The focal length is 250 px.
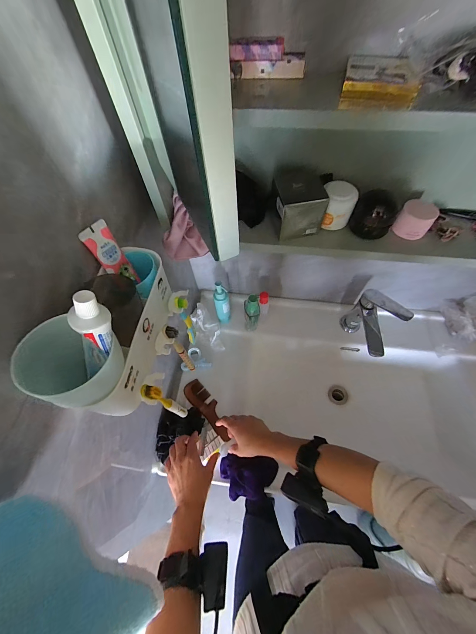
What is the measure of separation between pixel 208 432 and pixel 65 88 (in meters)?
0.582

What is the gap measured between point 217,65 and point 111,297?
27.9 centimetres

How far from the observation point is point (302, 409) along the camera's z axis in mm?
799

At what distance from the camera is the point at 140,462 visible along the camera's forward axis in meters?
0.499

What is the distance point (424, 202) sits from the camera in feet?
1.343

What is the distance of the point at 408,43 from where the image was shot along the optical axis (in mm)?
286

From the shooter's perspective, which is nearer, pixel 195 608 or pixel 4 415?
pixel 4 415

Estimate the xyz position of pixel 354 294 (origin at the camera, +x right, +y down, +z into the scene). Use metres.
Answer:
(0.316, -0.061, 0.676)

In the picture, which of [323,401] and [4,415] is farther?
[323,401]

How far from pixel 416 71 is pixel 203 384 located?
64.3 cm

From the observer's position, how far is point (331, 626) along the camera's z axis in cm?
24.5

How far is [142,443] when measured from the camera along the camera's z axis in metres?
0.499

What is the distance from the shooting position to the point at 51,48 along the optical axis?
22.5cm

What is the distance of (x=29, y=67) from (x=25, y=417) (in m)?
0.307

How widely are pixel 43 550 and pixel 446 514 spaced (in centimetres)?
35.1

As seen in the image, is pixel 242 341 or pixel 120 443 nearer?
pixel 120 443

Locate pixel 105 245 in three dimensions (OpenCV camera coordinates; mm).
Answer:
(-161, -87, 304)

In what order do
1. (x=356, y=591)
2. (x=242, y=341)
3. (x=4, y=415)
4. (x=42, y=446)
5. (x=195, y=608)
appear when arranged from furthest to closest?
(x=242, y=341) → (x=195, y=608) → (x=356, y=591) → (x=42, y=446) → (x=4, y=415)

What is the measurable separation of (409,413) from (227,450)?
0.510 metres

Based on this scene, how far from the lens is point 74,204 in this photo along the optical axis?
0.269 metres

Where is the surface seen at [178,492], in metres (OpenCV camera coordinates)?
(-0.106, 0.313, 0.446)

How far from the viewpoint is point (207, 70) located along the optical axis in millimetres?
105

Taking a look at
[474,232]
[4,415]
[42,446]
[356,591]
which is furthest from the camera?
[474,232]
